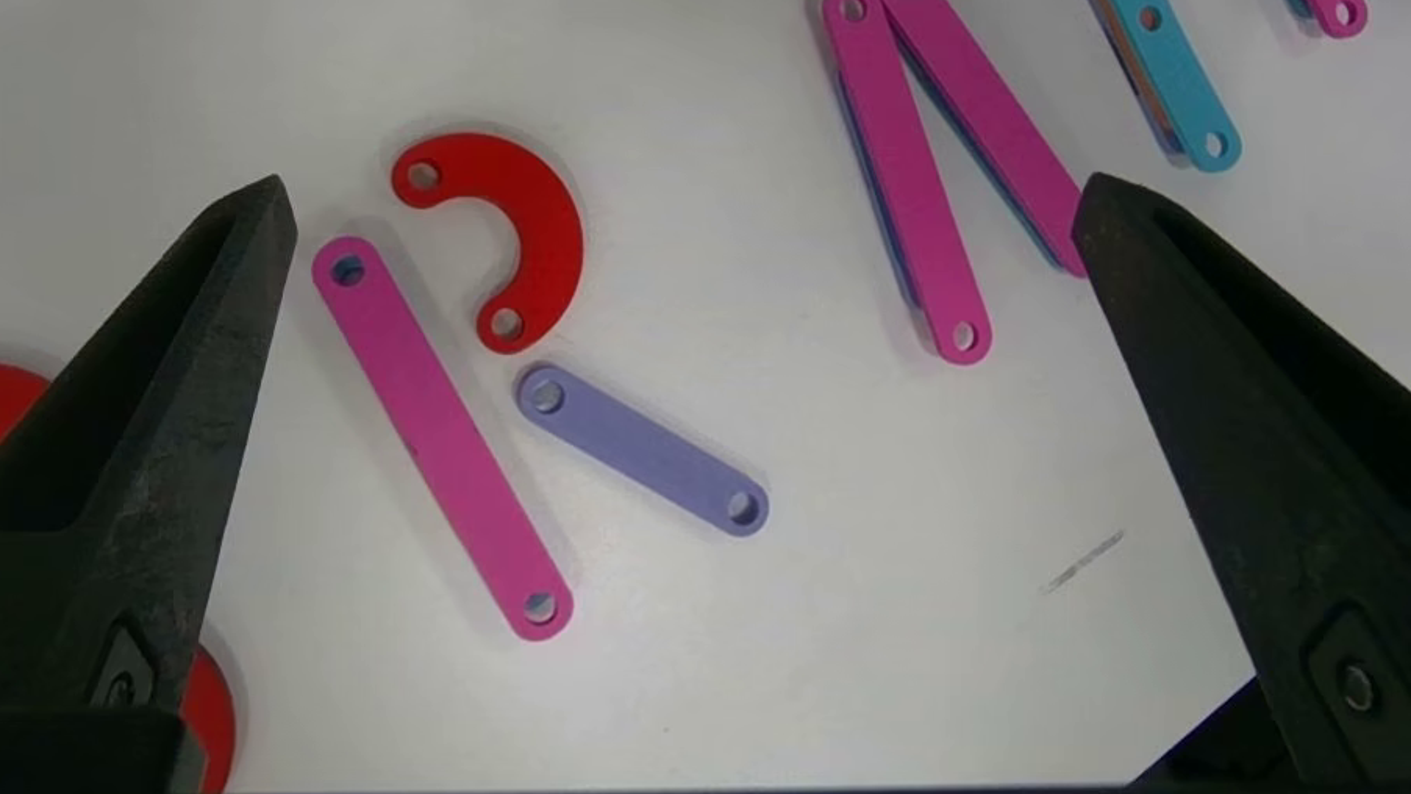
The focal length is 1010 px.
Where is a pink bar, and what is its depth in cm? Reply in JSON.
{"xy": [349, 271], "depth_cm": 29.3}
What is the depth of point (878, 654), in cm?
32.5
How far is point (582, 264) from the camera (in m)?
0.31
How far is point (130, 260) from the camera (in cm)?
28.3
